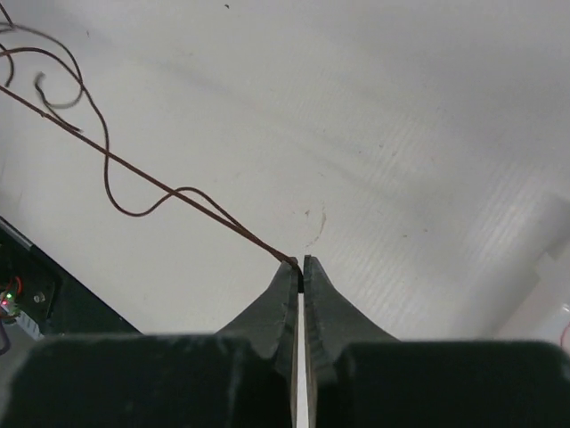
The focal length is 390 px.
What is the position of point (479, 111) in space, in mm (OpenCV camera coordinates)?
(141, -74, 270)

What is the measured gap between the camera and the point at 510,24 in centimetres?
25.4

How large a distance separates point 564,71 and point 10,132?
581 mm

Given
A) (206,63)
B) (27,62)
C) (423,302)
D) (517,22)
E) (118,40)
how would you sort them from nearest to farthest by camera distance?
(517,22)
(423,302)
(206,63)
(118,40)
(27,62)

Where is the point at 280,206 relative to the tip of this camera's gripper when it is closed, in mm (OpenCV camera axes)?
(-10, -26, 200)

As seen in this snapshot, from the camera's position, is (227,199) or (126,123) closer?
(227,199)

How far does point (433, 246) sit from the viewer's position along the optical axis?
0.298 meters

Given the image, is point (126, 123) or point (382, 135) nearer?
point (382, 135)

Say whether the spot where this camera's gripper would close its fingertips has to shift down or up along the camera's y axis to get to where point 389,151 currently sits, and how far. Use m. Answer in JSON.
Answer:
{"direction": "up", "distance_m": 0.069}

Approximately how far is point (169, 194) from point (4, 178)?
267 millimetres

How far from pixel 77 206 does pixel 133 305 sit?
0.134 meters

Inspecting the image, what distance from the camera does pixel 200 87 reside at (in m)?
0.365

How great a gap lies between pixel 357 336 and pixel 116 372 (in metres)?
0.053

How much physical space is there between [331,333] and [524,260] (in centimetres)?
25.7

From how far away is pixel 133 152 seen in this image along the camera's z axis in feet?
1.355

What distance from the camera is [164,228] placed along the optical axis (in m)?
0.412

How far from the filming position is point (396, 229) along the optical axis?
0.309 m

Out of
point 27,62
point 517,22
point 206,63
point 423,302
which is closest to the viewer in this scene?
point 517,22

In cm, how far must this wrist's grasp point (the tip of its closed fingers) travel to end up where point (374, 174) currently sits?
18.1

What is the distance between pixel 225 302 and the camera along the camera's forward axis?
0.393 m

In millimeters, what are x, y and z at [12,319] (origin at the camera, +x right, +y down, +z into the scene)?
(-381, 148, 554)

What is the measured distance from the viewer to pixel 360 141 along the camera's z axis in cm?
31.0

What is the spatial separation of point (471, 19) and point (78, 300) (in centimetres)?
51.2

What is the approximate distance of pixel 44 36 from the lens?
0.441 m

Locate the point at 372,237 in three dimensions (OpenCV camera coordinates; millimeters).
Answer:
(74, 20, 318)

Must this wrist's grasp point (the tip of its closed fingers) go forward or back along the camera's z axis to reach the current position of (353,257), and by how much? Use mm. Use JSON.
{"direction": "forward", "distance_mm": 179}

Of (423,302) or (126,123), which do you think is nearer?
(423,302)
